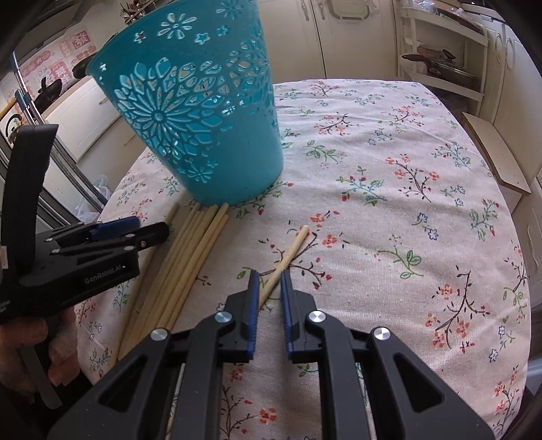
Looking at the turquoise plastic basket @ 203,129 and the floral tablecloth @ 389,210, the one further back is the floral tablecloth.
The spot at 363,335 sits 7.2 cm from the camera.
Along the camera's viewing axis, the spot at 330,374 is 5.0 cm out.
